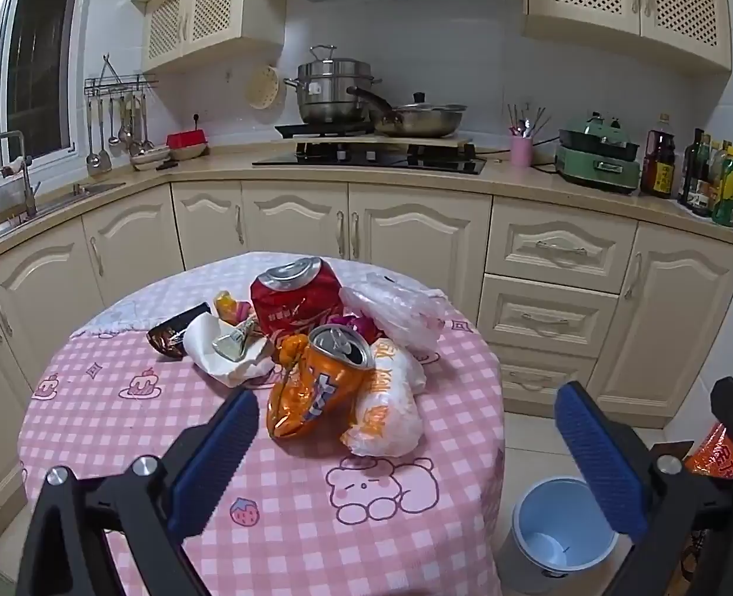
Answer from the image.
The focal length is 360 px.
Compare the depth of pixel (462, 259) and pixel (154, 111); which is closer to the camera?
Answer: pixel (462, 259)
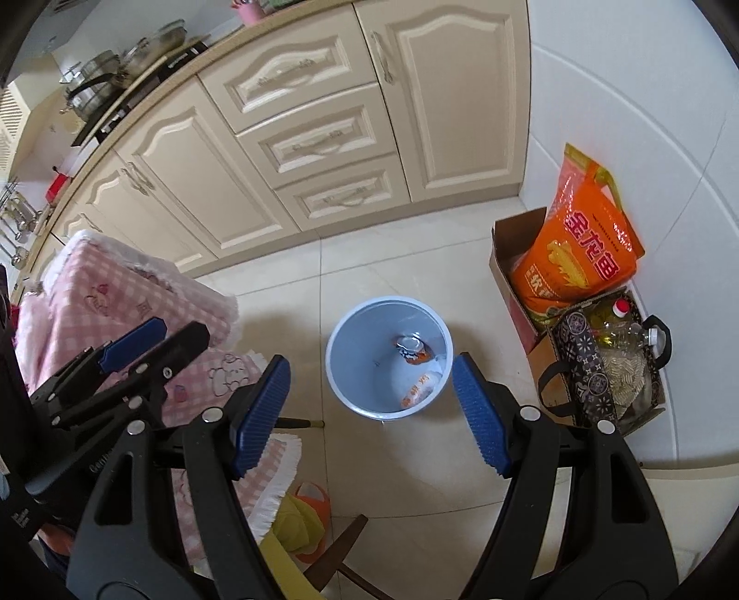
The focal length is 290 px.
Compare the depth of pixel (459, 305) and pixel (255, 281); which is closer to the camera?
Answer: pixel (459, 305)
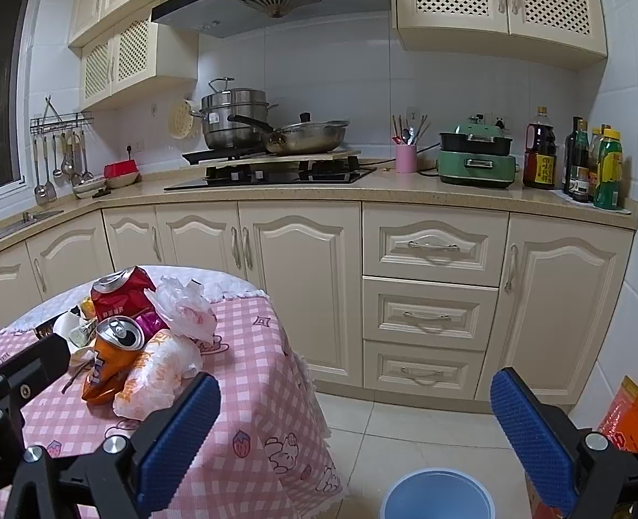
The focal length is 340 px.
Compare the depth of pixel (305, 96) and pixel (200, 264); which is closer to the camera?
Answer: pixel (200, 264)
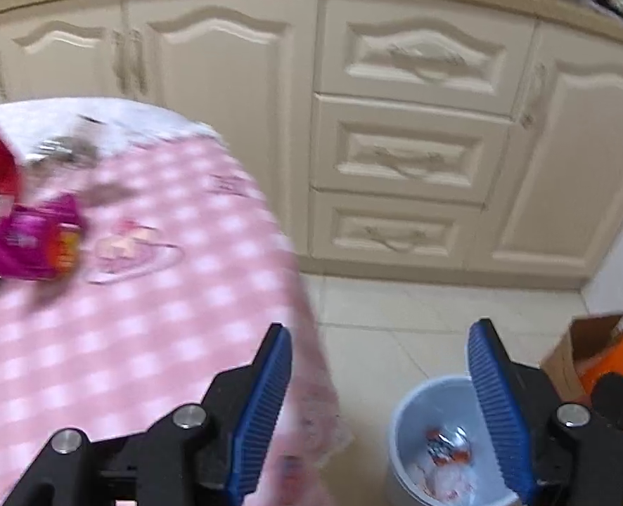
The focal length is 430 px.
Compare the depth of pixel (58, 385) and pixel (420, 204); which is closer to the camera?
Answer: pixel (58, 385)
